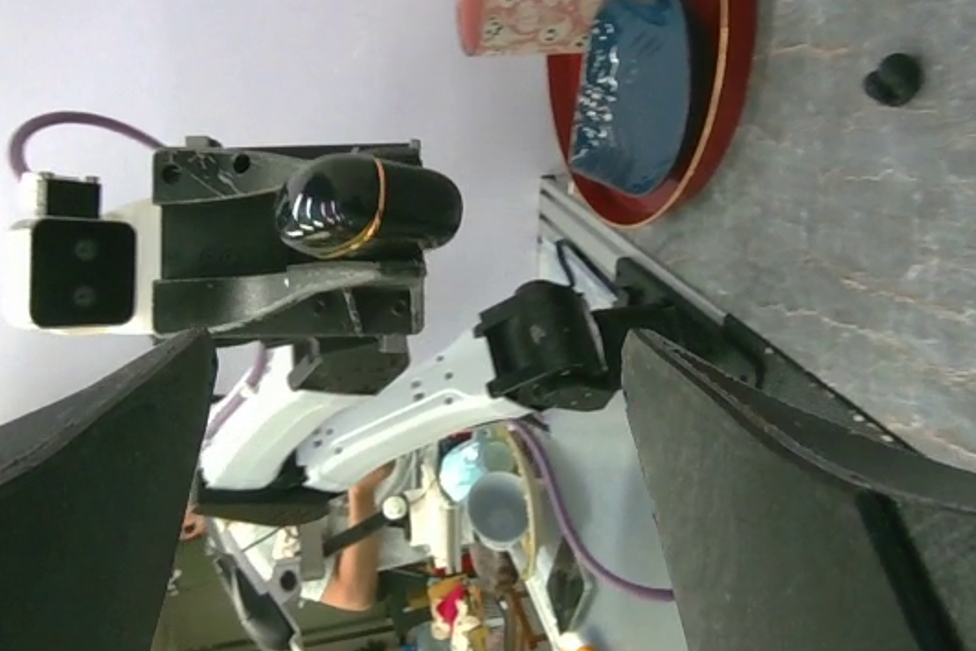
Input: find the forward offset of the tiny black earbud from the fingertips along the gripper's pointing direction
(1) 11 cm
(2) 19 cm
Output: (2)
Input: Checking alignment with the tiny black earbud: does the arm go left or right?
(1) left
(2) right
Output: (2)
